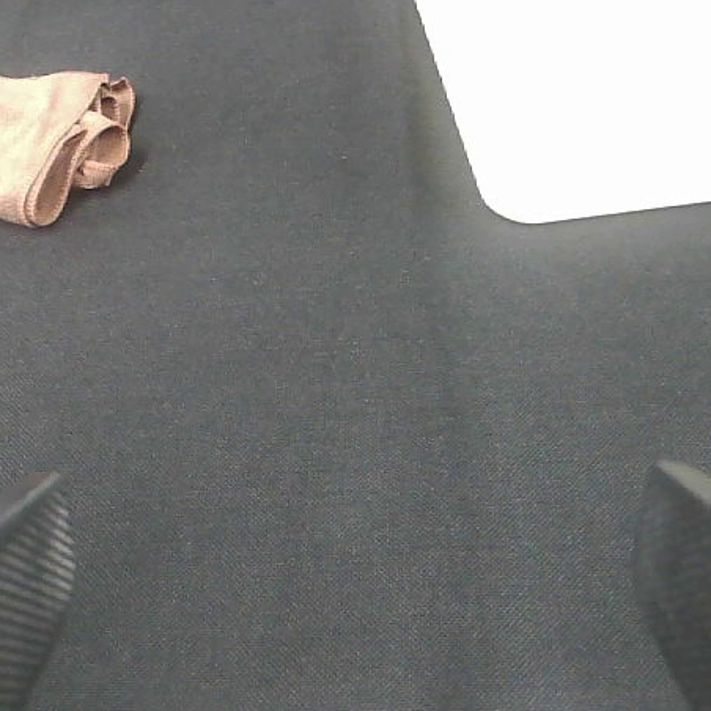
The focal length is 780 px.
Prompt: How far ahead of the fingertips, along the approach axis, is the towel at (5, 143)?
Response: 39.3 centimeters

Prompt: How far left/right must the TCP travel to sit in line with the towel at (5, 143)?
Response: Left: 20.1 centimeters

